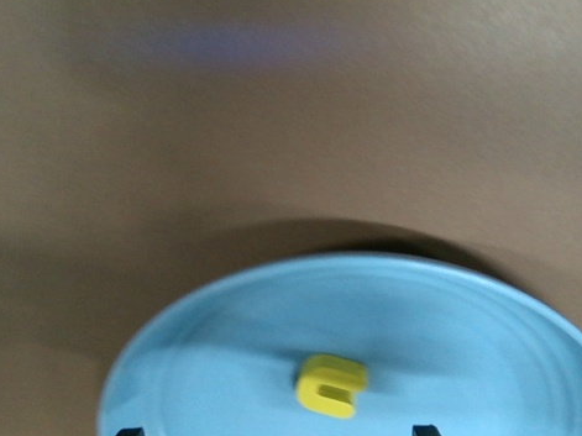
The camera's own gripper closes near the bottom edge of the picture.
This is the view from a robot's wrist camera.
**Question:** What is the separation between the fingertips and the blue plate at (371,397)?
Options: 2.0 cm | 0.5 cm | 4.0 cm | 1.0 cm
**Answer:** 4.0 cm

